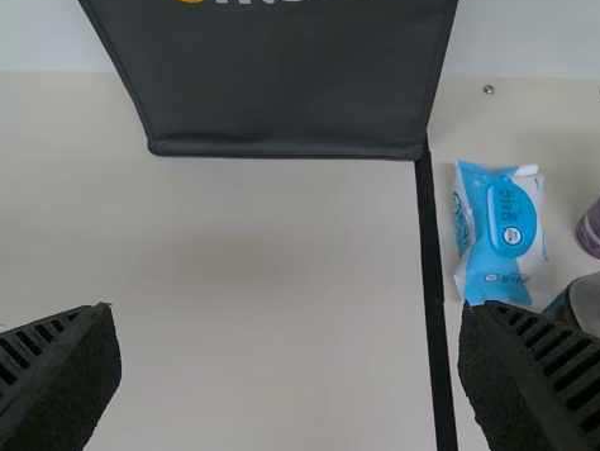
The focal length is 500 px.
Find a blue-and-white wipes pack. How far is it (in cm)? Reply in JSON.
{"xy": [496, 203], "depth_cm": 44.6}
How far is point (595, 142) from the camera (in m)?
0.559
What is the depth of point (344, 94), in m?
0.466
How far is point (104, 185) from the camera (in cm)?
52.5
